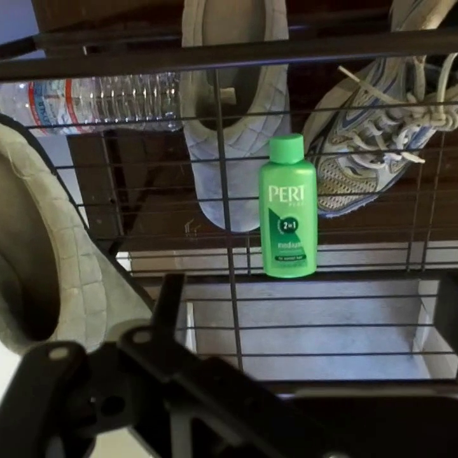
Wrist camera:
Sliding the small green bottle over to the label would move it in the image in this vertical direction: up.
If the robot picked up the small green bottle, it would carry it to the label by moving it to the left in the frame.
